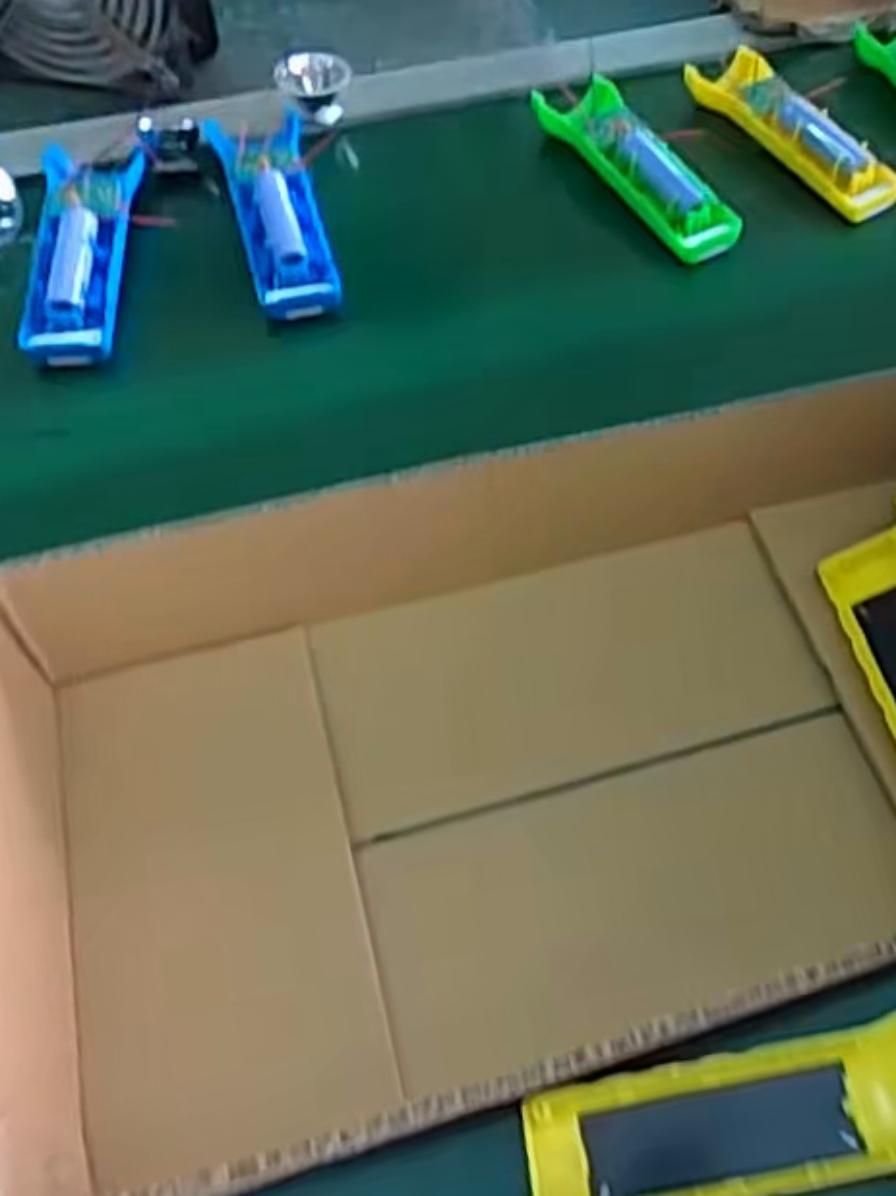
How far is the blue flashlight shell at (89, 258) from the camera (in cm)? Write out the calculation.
Endpoints: (92, 166), (63, 368)
True size ~ 11.1 cm
Size in pixels = sqrt((92 - 63)**2 + (368 - 166)**2) = 204 px
Focal length ~ 1110 px
Depth = focal length * true size / size in pixels = 1110 * 11.1 / 204 = 60.4 cm
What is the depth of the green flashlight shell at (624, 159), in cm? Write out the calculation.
Endpoints: (539, 91), (716, 257)
True size ~ 14.4 cm
Size in pixels = sqrt((716 - 539)**2 + (257 - 91)**2) = 243 px
Depth = focal length * true size / size in pixels = 1110 * 14.4 / 243 = 65.8 cm
